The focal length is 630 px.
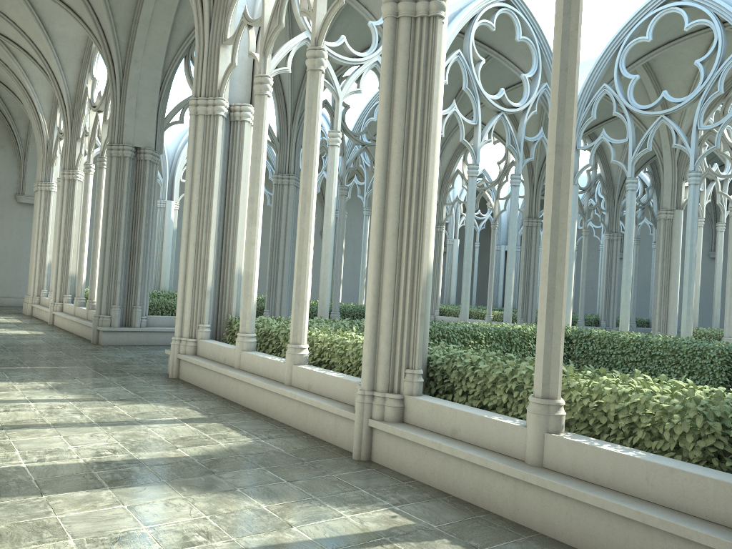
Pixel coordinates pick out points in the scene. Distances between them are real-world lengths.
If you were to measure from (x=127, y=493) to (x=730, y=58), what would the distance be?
40.3ft

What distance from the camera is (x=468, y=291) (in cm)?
1255

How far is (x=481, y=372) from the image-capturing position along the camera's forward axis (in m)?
5.23

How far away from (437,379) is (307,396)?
138cm

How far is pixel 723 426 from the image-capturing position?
3868mm

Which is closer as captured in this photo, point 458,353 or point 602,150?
point 458,353

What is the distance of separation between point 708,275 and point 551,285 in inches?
1108

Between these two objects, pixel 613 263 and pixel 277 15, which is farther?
pixel 613 263

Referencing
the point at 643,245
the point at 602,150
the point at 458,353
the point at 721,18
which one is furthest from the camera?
the point at 643,245

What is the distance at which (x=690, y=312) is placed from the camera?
39.2 ft

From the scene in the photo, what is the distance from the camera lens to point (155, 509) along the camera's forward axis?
396 centimetres

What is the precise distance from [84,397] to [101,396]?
20 centimetres

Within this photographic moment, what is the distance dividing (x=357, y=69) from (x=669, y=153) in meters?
10.2

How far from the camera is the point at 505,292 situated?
13339 millimetres

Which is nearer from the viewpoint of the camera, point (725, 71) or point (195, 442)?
point (195, 442)

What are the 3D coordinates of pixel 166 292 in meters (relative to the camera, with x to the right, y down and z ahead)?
(-6.72, 0.62, 21.40)

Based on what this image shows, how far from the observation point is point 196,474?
4.72 m

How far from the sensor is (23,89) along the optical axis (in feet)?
62.4

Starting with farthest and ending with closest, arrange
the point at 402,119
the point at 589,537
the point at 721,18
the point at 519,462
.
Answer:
the point at 721,18 > the point at 402,119 > the point at 519,462 > the point at 589,537

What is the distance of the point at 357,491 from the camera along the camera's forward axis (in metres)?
4.55

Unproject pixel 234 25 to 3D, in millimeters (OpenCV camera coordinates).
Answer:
(-2002, -3802, 9675)

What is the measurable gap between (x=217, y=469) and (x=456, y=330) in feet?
21.8

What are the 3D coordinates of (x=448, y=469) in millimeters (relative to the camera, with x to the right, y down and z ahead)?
(606, 1429, 4650)
